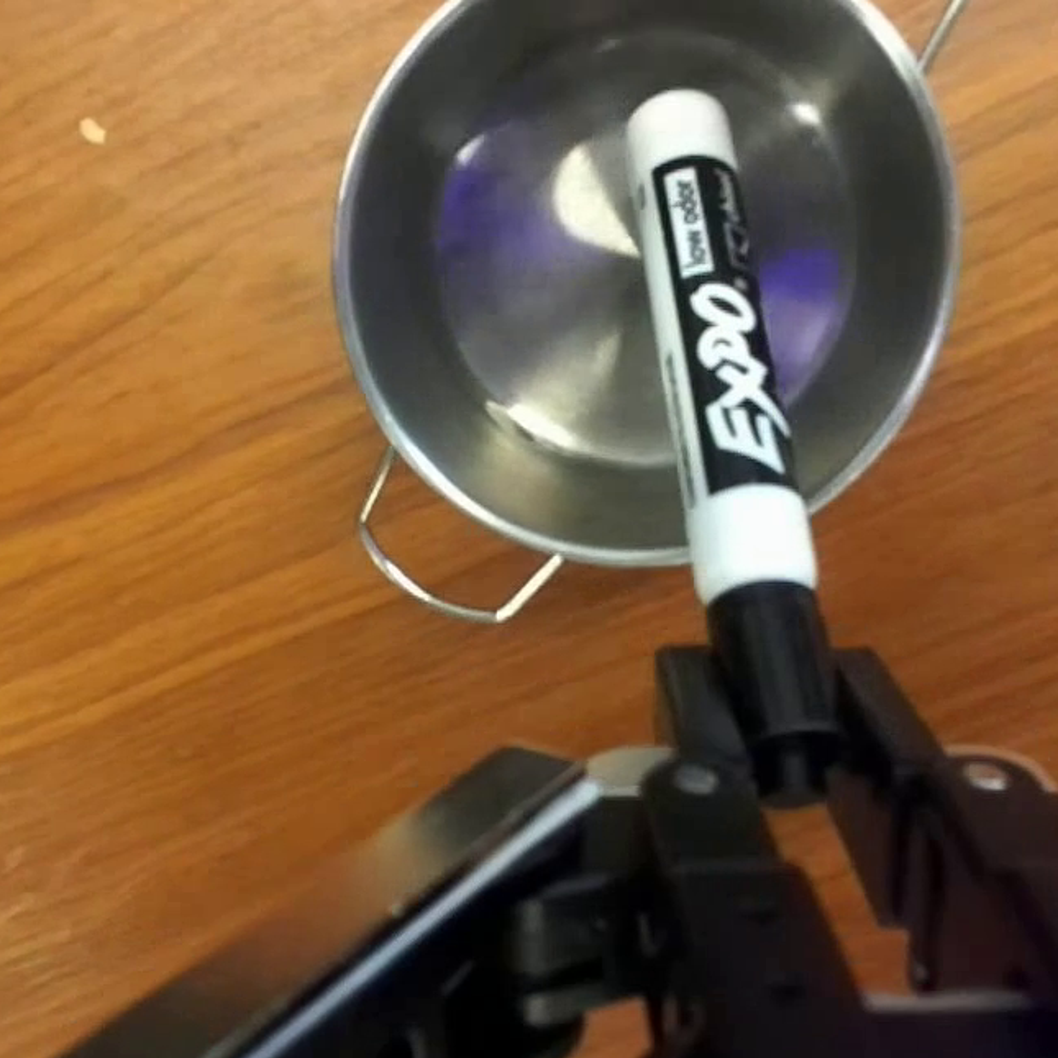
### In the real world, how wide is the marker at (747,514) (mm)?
16 mm

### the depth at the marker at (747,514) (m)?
0.167 m

